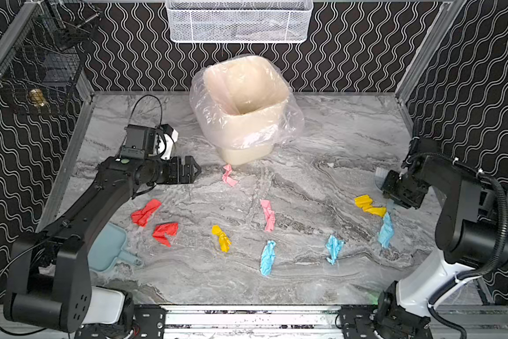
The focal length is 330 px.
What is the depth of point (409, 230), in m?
0.902
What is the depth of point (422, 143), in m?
0.802
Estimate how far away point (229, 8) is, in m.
0.605
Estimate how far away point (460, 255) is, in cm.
50.5
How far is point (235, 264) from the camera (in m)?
0.851
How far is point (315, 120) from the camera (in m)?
1.151
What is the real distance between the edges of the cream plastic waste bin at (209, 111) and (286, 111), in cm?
20.0
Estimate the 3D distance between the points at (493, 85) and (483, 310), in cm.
54.7
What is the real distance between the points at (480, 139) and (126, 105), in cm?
109.1
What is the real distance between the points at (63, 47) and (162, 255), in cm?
64.2
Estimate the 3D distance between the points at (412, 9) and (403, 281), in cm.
78.4
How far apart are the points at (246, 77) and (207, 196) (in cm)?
37.0
